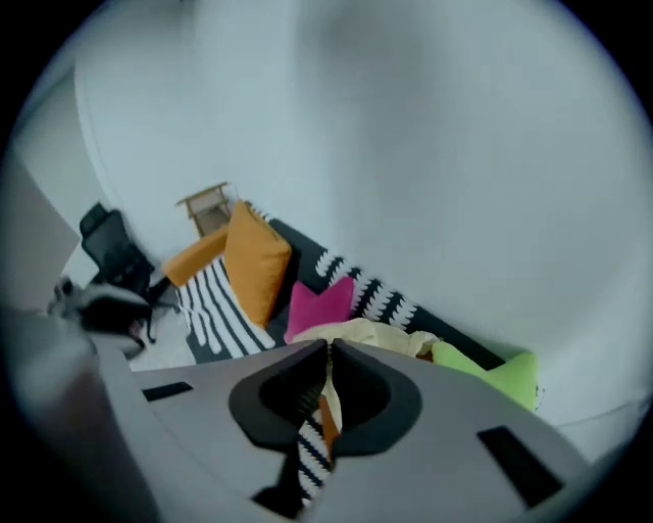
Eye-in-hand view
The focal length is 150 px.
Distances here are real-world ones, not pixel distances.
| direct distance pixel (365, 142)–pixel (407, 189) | 12 centimeters |
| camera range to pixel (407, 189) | 24 centimeters |
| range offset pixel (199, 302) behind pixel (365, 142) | 49 centimeters |
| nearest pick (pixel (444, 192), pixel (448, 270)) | Pixel (444, 192) |
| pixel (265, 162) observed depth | 51 centimeters |
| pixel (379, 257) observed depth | 38 centimeters |
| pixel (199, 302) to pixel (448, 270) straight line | 112 centimeters |
